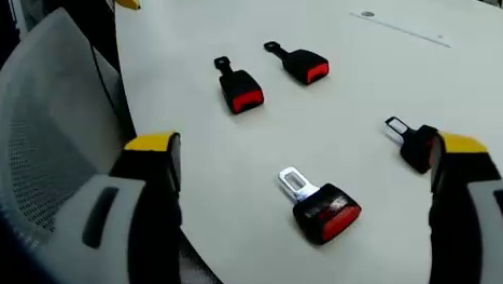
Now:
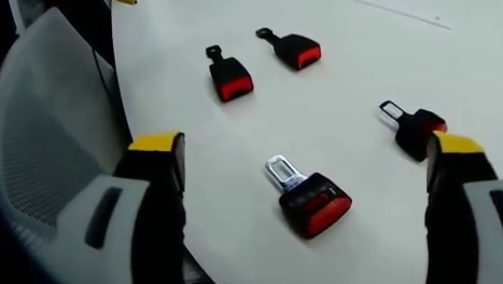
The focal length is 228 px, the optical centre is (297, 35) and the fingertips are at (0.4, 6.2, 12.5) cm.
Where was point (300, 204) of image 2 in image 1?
[314, 213]
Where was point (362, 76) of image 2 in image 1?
[368, 92]
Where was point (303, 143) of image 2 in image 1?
[313, 155]
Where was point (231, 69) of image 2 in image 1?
[241, 82]
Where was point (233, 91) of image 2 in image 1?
[244, 103]
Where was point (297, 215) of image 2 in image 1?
[310, 223]
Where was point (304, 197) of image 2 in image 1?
[317, 206]
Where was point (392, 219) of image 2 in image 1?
[397, 226]
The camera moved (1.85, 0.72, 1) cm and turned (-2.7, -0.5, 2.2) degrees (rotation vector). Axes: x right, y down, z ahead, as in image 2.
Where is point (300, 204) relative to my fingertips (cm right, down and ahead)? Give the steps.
Match in image 1: (314, 213)
Lens distortion: too large to triangulate
Depth by eye: about 14.3 cm
Right of the camera: about 0.2 cm
Down from the camera: about 13.2 cm
Offset = (right, down, depth) - fingertips = (0.2, 13.2, 14.3) - (0.4, 6.2, 12.5) = (-0.2, 7.0, 1.8) cm
Would the fingertips close on that exact spot? no
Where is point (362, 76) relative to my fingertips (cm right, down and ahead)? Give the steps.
Match in image 1: (368, 92)
Lens distortion: small
With the camera's turn undone = (368, 92) rotated by (2.7, 0.5, -2.2) degrees = (371, 78)
Disparity in x = 371 - 362 = 9 px, too small to triangulate
Depth by eye: about 31.9 cm
Right of the camera: about 9.5 cm
Down from the camera: about 5.9 cm
Offset = (right, down, depth) - fingertips = (9.5, 5.9, 31.9) - (0.4, 6.2, 12.5) = (9.1, -0.3, 19.4) cm
Would the fingertips close on that exact spot? no
